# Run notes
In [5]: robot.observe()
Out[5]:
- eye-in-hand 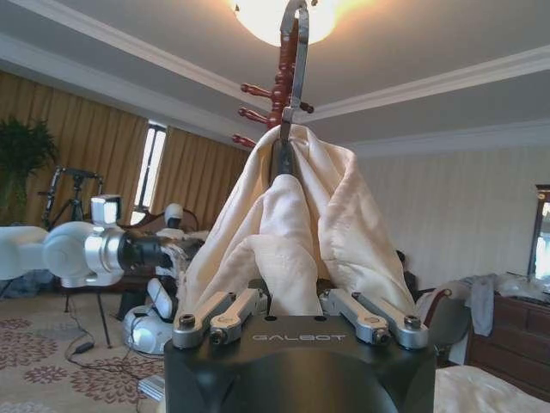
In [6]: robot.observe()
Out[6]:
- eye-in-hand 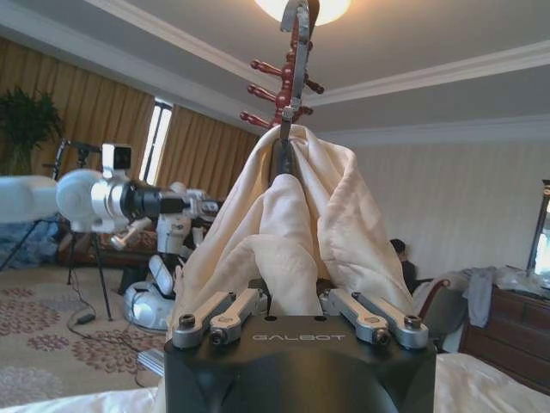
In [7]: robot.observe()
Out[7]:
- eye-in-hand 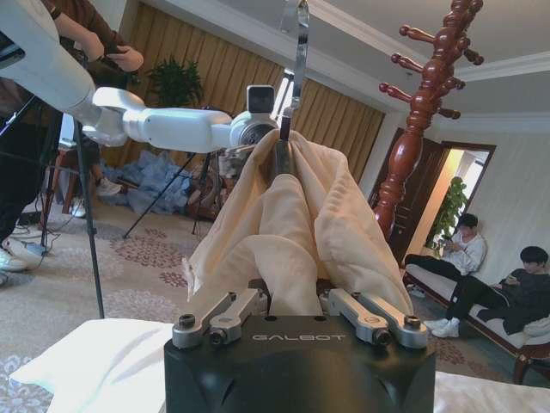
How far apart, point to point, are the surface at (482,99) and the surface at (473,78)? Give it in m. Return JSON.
{"estimate_m": 0.58}
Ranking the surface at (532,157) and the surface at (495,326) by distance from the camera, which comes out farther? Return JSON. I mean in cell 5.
{"estimate": "surface at (532,157)"}
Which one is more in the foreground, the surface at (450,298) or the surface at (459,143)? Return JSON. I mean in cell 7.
{"estimate": "surface at (450,298)"}
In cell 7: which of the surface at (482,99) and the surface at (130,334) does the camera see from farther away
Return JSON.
{"estimate": "surface at (482,99)"}
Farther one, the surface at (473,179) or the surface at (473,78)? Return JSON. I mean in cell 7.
{"estimate": "surface at (473,179)"}
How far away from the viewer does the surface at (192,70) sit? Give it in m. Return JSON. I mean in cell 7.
{"estimate_m": 4.13}
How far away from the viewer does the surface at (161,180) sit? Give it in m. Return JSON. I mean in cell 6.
{"estimate_m": 4.95}
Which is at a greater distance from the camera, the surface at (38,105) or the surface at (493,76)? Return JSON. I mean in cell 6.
{"estimate": "surface at (38,105)"}
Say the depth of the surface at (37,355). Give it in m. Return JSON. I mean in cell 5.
{"estimate_m": 2.10}
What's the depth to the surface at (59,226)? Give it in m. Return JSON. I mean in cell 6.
{"estimate_m": 3.34}
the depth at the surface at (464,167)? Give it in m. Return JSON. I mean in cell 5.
{"estimate_m": 3.61}
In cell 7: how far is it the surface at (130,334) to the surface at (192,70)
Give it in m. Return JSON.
{"estimate_m": 4.04}
